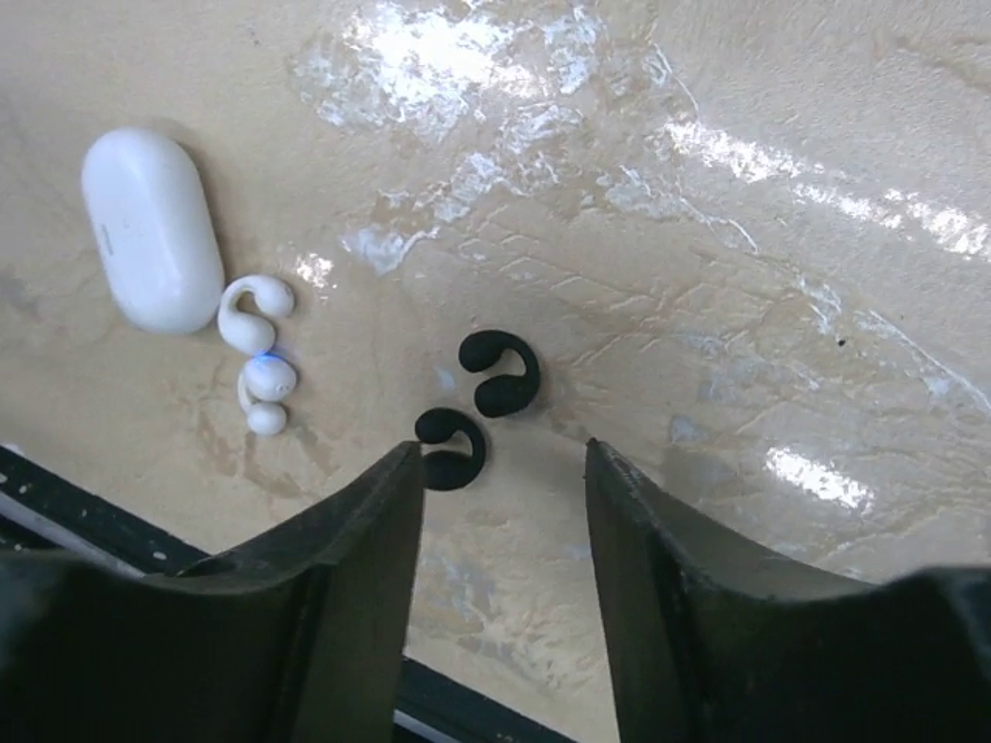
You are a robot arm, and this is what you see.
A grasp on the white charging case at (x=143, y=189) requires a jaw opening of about 3.6 centimeters.
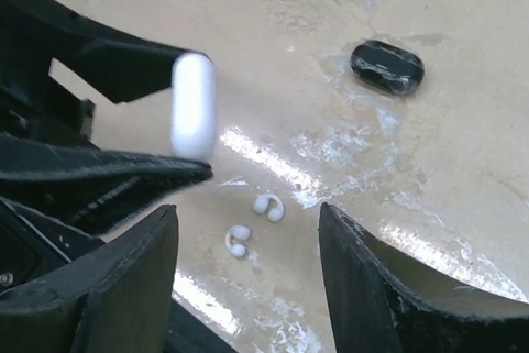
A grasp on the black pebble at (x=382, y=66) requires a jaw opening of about 3.9 centimeters.
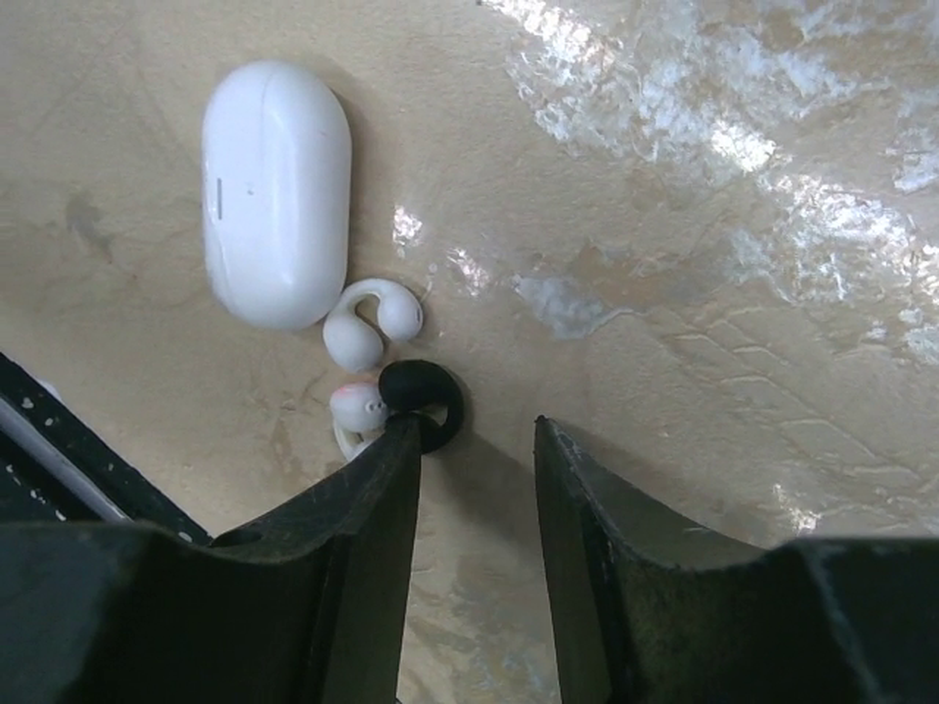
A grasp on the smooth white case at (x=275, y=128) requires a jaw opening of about 3.6 centimeters.
